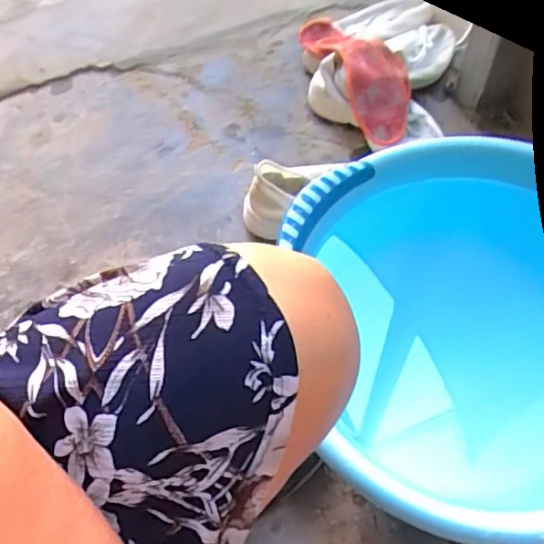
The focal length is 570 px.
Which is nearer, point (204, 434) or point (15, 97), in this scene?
point (204, 434)

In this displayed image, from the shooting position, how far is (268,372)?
0.720 ft

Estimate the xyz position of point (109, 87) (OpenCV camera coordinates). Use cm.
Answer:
(-26.8, -30.4, 93.2)

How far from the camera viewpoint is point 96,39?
36.56 inches

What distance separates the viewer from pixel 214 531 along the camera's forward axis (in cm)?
22.4

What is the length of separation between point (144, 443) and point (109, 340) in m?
0.043

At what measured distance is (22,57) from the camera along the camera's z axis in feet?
3.271

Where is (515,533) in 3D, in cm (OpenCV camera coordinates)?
(18.7, 20.1, 43.6)

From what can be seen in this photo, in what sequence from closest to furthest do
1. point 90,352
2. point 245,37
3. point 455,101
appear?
point 90,352 < point 455,101 < point 245,37

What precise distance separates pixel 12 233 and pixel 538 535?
2.416ft

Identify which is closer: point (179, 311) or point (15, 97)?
point (179, 311)

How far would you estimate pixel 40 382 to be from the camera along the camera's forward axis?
23.0 cm

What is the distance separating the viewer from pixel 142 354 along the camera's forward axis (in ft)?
0.734

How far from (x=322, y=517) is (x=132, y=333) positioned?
0.452 m

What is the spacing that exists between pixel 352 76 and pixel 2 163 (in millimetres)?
538

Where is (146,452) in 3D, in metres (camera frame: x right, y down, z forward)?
(-0.048, 0.069, 0.219)

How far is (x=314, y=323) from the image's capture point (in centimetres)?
23.5

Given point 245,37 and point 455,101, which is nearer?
point 455,101

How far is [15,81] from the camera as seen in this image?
94.6cm

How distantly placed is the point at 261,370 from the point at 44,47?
38.13 inches

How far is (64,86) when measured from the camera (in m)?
0.954

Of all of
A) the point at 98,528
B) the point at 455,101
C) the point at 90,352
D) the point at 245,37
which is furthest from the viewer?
the point at 245,37

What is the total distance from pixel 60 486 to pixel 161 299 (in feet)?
0.257
